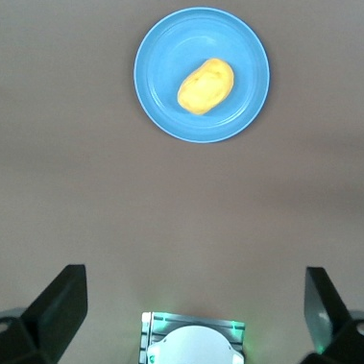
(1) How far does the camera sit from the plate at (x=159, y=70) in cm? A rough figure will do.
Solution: That's 56 cm.
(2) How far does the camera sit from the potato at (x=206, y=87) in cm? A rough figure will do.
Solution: That's 52 cm.
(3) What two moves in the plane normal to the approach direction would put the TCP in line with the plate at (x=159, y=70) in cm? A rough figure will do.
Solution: That's 8 cm to the left and 12 cm up.
